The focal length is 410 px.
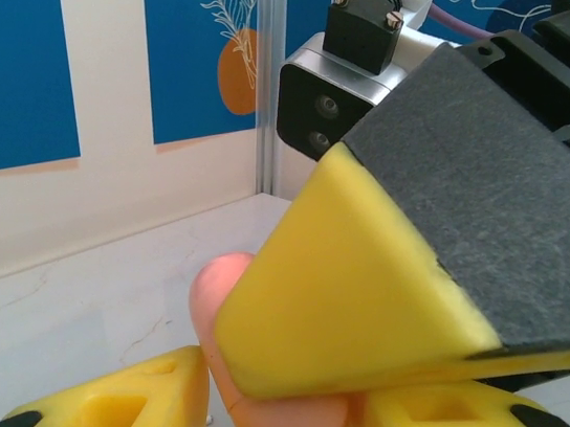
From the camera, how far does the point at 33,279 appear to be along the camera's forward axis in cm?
49.5

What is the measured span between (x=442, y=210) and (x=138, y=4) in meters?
0.658

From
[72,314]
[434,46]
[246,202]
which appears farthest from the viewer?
[246,202]

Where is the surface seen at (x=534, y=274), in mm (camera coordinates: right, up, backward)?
(30, -7, -50)

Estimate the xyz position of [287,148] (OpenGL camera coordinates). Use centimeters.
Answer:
(0.5, 13.6, -85.8)

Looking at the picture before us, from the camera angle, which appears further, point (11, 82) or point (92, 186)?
point (92, 186)

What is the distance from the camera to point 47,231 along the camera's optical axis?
0.561 meters

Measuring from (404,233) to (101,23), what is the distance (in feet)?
2.056

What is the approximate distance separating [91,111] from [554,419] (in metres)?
0.624

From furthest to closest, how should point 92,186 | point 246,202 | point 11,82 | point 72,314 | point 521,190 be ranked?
point 246,202, point 92,186, point 11,82, point 72,314, point 521,190

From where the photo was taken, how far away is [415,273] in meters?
0.049

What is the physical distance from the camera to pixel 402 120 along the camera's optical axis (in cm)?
6.1

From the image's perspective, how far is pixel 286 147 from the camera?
2.820ft

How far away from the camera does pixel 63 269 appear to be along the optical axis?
1.708ft

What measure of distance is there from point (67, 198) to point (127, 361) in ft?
1.001

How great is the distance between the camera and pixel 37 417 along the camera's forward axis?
0.199 ft

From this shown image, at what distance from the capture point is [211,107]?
0.748 m

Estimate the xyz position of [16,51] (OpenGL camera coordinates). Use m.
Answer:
(-0.324, 0.195, -0.479)

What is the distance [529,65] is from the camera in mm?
87

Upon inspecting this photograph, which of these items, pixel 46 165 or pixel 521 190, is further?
pixel 46 165

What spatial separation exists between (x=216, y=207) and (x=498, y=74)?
0.725 m

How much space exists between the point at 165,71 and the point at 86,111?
0.148 m

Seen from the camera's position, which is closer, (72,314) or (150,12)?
(72,314)
